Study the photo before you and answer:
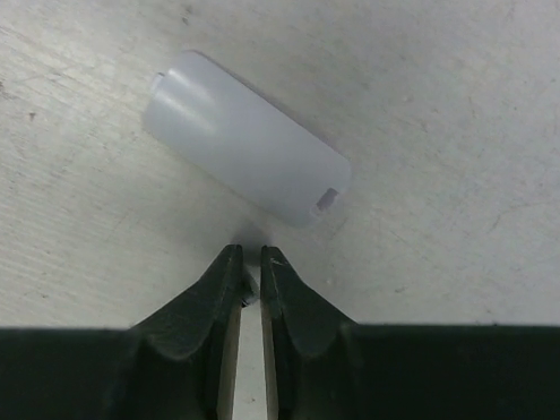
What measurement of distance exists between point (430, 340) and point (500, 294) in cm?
15.2

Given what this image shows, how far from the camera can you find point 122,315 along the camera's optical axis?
0.16 meters

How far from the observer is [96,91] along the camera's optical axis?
0.396ft

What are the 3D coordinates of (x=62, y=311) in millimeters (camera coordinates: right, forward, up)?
(-78, 156, -37)

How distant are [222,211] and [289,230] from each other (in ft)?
0.07

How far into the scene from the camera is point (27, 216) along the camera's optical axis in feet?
0.45

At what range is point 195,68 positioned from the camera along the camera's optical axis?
0.12m

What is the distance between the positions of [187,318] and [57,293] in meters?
0.09

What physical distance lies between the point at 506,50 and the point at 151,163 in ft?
0.35

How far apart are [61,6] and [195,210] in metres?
0.07

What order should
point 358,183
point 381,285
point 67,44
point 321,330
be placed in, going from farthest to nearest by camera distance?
point 381,285
point 358,183
point 67,44
point 321,330

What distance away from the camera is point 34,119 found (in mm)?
123

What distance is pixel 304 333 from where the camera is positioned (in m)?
0.08

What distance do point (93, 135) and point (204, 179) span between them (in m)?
0.04

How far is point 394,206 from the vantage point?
5.75 inches

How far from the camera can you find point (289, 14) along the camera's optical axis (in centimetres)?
11.6

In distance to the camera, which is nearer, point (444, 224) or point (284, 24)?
point (284, 24)

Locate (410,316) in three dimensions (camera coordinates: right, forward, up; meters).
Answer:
(0.048, 0.169, -0.040)

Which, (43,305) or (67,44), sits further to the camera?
(43,305)

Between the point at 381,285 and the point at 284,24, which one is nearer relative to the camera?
the point at 284,24

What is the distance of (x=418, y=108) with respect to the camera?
0.13 m

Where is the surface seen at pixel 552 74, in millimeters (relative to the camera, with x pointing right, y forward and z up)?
(78, 129, 39)

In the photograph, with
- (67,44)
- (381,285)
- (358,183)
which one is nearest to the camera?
(67,44)
